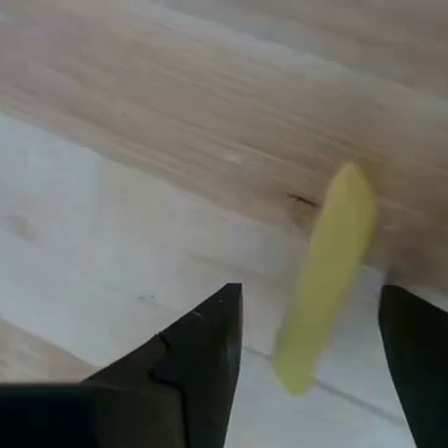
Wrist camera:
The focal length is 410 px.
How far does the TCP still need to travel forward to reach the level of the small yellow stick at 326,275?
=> 5 millimeters
